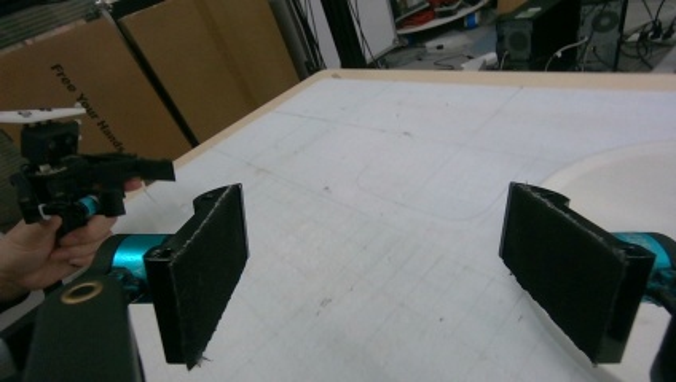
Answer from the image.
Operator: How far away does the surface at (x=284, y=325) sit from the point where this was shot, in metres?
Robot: Approximately 0.245 m.
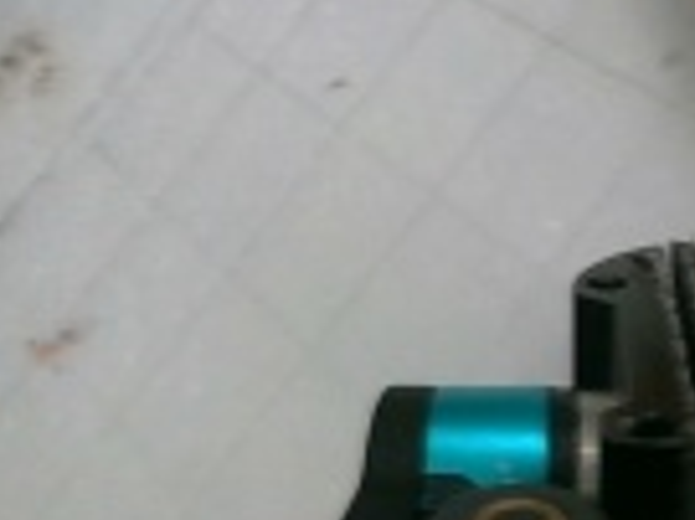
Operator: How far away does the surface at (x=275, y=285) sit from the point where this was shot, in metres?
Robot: Approximately 0.143 m.
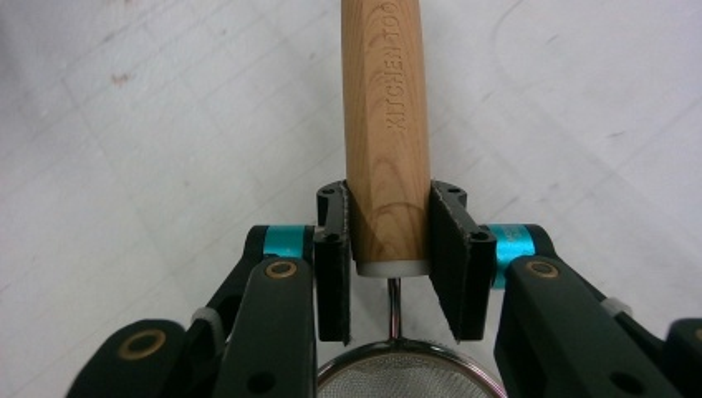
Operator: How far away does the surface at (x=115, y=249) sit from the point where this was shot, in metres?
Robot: Approximately 0.143 m.
